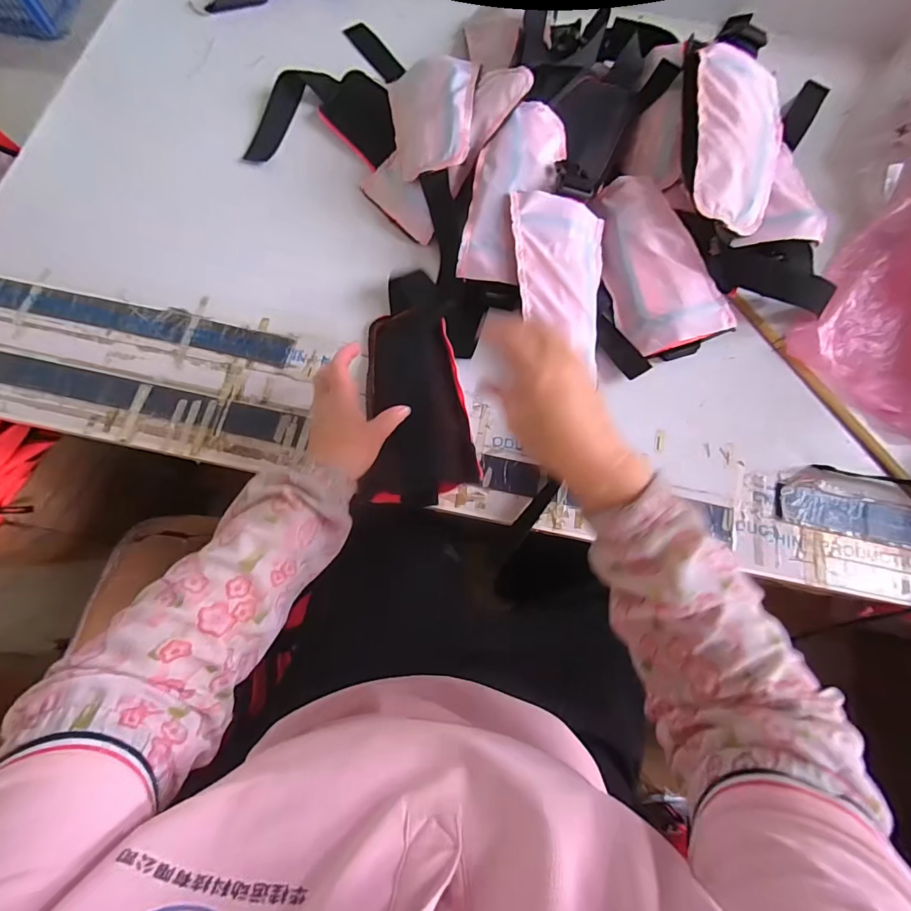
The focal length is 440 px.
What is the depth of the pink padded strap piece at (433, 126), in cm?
57.2
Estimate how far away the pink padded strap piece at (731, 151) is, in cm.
54.8
